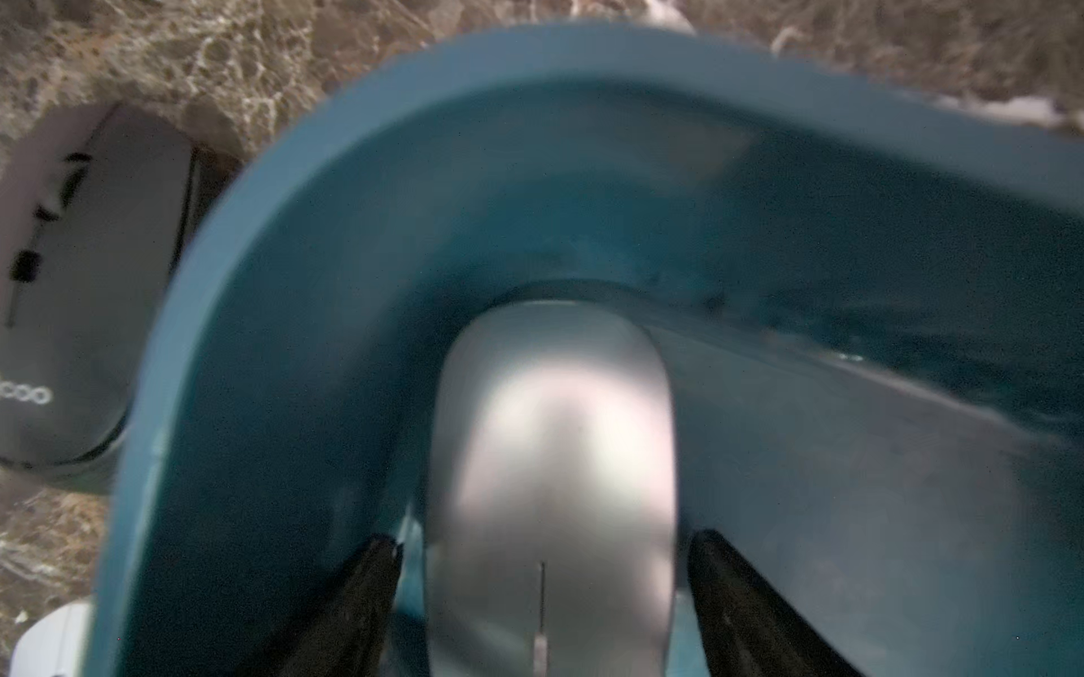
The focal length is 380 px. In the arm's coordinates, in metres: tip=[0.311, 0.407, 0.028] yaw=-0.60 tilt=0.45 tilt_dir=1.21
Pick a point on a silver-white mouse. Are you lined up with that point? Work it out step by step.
Silver-white mouse: pixel (551, 433)
Going straight down, the gripper lands at: (540, 555)
Error right in the image ≈ 0.003 m
Error up in the image ≈ 0.032 m
Image right, in the arm's axes = (cos(yaw), sin(yaw)) = (cos(-0.60), sin(-0.60)) = (0.825, -0.565)
Image up, in the arm's axes = (-sin(yaw), cos(yaw)) = (0.565, 0.825)
Move = error right × image right + error up × image up = 0.003 × (0.825, -0.565) + 0.032 × (0.565, 0.825) = (0.021, 0.025) m
New position = tip + move = (0.311, 0.407) + (0.021, 0.025) = (0.332, 0.432) m
Length of the move = √(0.021² + 0.025²) = 0.033 m
Lined up (within 0.02 m)? 0.033 ≥ 0.02, so no
